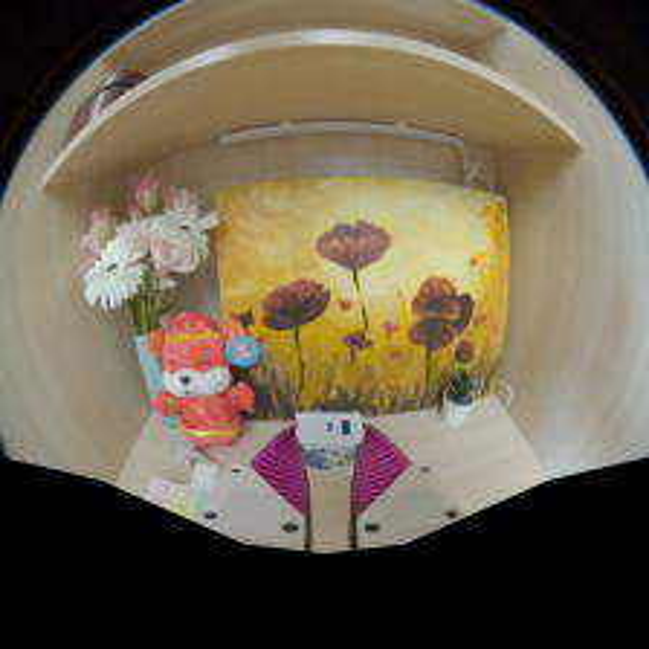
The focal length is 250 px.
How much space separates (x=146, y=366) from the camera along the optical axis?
0.34 meters

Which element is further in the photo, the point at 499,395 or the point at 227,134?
the point at 499,395

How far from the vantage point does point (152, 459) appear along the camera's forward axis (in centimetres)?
32.7

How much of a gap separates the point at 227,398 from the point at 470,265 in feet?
1.46

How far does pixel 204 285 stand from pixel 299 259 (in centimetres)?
18.7

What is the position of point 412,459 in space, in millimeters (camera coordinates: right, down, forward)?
(138, 214, 341)

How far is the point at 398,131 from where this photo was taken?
301 mm

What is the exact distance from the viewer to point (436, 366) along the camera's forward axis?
40.7cm

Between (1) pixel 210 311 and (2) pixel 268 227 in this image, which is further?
(1) pixel 210 311

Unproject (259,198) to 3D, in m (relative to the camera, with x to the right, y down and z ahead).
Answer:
(-0.098, -0.186, 0.336)

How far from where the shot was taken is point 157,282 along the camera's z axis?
322 mm

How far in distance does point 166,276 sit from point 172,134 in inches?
8.80

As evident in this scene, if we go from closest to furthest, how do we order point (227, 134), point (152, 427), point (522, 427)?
point (227, 134)
point (522, 427)
point (152, 427)

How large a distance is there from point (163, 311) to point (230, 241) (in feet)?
0.52

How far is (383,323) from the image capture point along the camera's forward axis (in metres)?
0.39

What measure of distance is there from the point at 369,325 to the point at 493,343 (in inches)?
9.93

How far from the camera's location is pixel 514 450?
300 mm

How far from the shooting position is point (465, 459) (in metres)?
0.32

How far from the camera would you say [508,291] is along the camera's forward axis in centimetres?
37.3

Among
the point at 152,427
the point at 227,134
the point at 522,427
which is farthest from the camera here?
the point at 152,427

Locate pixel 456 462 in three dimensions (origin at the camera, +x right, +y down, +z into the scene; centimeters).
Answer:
(20.9, 22.1, 31.9)

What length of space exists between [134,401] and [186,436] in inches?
6.58

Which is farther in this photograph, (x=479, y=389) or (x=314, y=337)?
(x=479, y=389)
